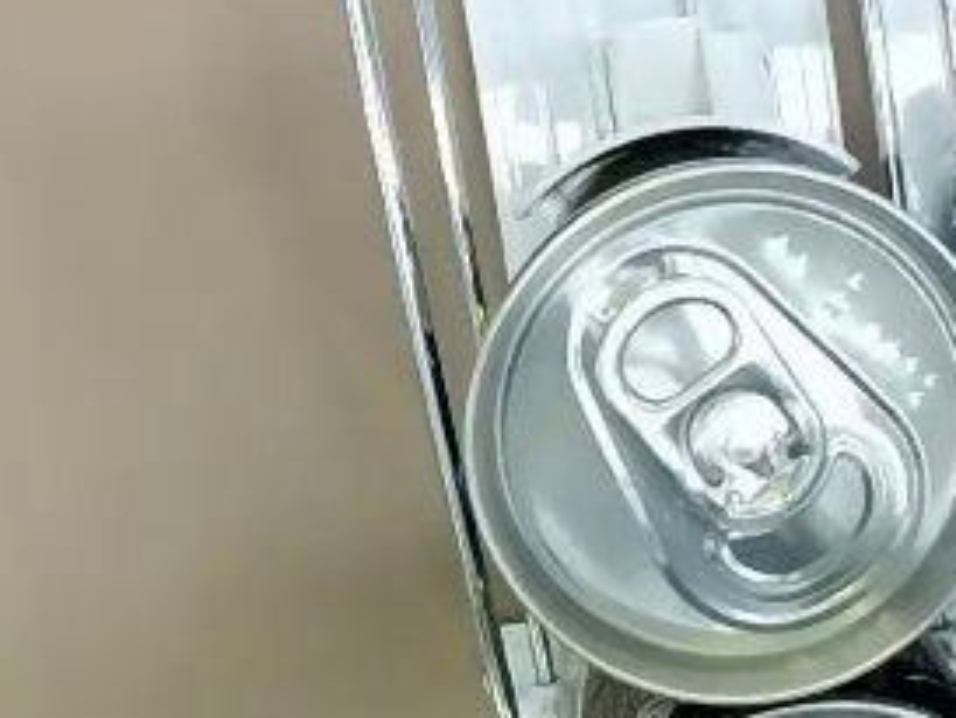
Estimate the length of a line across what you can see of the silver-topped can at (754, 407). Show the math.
Real span ≈ 5.1 cm
Endpoints: (620, 676), (863, 191)
Apparent span = √((863 − 620)² + (676 − 191)²) = 542 px
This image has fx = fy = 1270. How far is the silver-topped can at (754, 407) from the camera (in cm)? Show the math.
Depth = focal length × real span ÷ apparent span = 1270 × 5.1 ÷ 542 = 12.0 cm
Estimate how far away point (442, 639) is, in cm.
25.7
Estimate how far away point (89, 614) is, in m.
0.258
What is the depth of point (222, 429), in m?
0.247
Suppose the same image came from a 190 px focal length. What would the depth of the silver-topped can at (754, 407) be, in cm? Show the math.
Depth = focal length × real span ÷ apparent span = 190 × 5.1 ÷ 542 = 1.8 cm
